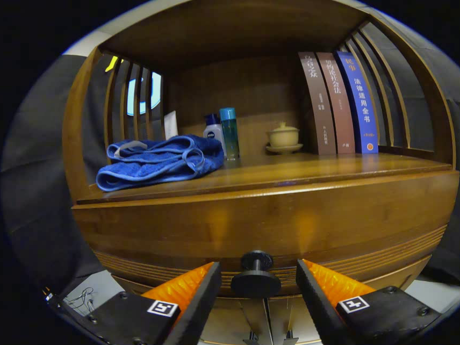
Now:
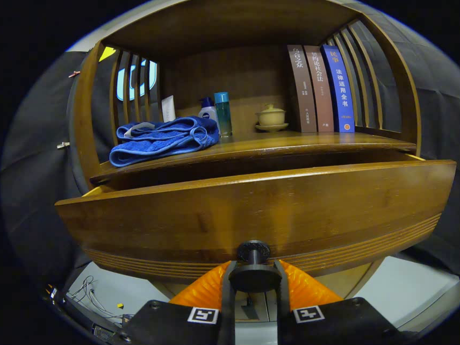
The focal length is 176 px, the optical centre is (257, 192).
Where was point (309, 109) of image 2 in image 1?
[327, 127]
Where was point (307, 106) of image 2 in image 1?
[324, 122]
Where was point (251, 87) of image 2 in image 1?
[261, 102]
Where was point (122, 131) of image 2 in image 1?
[113, 149]
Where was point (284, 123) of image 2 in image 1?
[297, 144]
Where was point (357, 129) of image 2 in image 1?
[381, 149]
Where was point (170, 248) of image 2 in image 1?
hidden
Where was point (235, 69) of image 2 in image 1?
[243, 83]
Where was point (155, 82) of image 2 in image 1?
[158, 96]
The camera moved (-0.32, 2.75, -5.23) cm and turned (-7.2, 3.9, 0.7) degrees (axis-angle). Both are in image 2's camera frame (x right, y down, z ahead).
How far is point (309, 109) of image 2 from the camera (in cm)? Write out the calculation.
In image 1: (327, 127)
Lens distortion: too large to triangulate
Depth by eye ≈ 33.2 cm
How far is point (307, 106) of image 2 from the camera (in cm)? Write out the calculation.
In image 1: (324, 122)
Lens distortion: too large to triangulate
Depth by eye ≈ 32.9 cm
